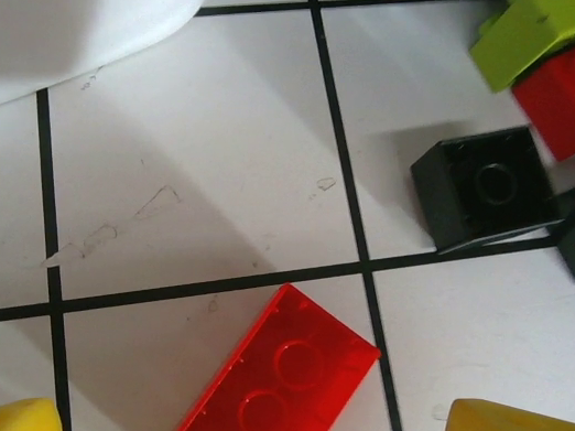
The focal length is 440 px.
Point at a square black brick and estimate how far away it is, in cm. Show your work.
Pixel: (484, 187)
Edges: (468, 136), (499, 239)
Size in the image = √((499 − 468)² + (239 − 136)²) = 108 px
True size ≈ 3.2 cm
Distance from the camera = focal length × true size / size in the image = 440 × 3.2 / 108 = 13.0 cm
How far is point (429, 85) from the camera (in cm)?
15.9
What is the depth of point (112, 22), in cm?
12.3
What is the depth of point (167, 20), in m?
0.137
